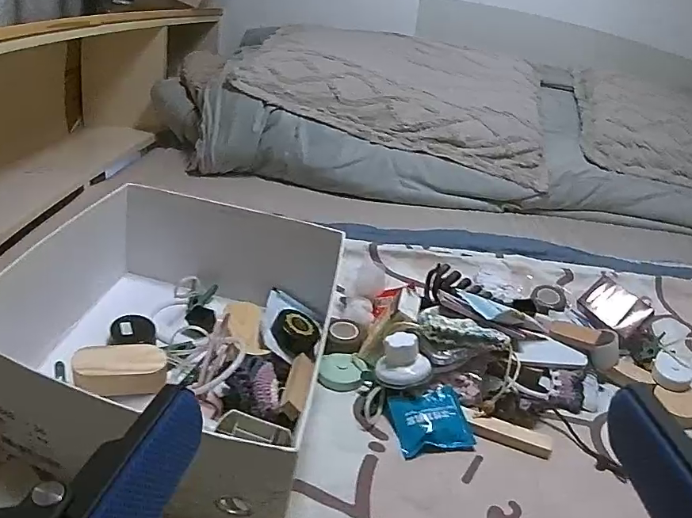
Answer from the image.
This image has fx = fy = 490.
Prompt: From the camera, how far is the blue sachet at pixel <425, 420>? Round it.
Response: 40 cm

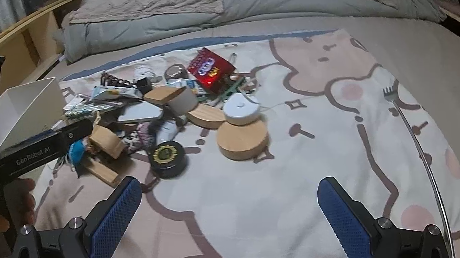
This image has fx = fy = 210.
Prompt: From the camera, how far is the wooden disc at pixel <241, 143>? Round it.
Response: 25 cm

